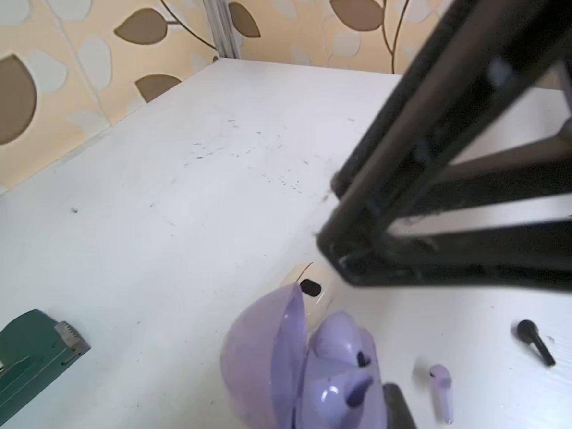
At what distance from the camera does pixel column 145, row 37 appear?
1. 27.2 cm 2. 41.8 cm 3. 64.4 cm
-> 3.
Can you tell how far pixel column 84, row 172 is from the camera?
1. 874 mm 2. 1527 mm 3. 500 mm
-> 3.
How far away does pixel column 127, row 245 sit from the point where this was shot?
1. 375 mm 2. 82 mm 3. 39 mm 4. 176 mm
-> 1.
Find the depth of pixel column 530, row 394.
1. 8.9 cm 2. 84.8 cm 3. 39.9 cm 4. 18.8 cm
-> 4.
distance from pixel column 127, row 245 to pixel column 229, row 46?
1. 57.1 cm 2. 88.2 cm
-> 1.
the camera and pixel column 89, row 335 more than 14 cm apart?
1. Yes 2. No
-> 1.
